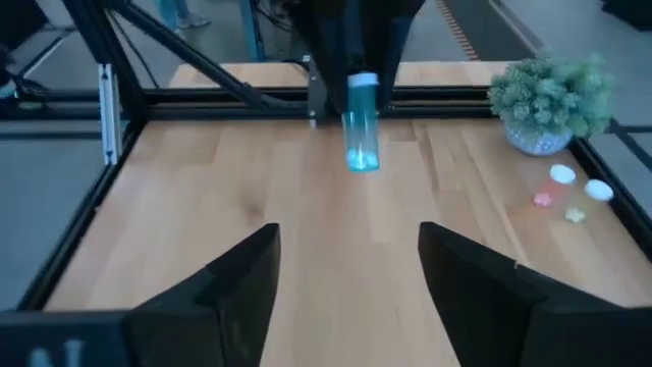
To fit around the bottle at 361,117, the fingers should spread 2.2 centimeters.
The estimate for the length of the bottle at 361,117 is 6.1 centimeters.
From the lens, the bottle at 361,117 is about 20.6 centimeters away.
